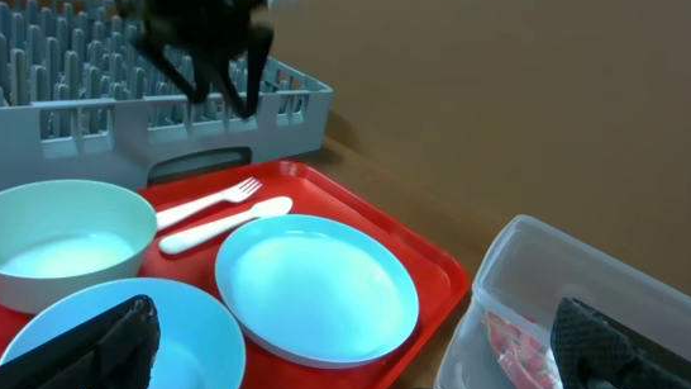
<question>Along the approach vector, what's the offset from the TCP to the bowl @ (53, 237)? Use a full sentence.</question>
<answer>In the pointing direction, the distance still to close between the jaws and the bowl @ (53, 237) is 20.4cm.</answer>
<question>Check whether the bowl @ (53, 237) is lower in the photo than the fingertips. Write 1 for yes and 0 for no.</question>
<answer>0.</answer>
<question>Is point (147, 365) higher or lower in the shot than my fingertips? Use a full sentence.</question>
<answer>Point (147, 365) is lower in the shot.</answer>
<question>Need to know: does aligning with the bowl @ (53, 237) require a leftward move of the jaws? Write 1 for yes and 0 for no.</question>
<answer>1</answer>
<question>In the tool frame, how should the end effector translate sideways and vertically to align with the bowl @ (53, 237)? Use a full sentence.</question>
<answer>To line the gripper up with the bowl @ (53, 237) in its own frame, it should move 24.8cm left and 12.0cm down.</answer>
